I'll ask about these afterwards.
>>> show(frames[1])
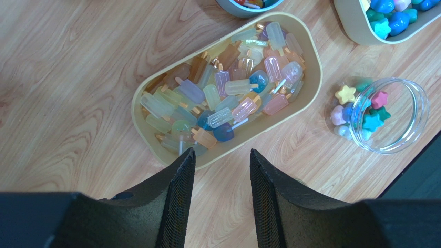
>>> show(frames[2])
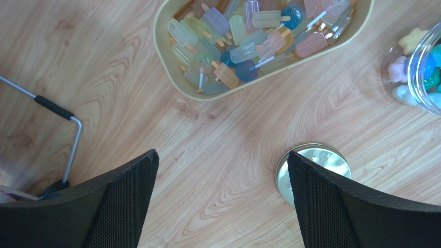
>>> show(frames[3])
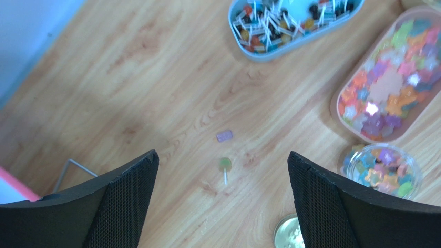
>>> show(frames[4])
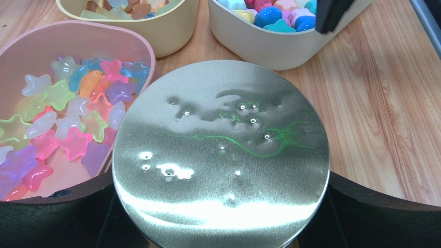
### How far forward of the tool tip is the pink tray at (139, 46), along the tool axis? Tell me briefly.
The pink tray at (139, 46): 60 mm.

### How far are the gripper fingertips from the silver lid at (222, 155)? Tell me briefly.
Something like 72 mm.

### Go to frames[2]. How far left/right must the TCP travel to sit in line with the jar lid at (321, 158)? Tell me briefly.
About 110 mm to the right.

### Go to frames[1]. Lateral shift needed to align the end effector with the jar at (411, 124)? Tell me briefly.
Looks like 244 mm to the right.

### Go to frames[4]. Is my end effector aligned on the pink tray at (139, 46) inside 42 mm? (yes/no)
no

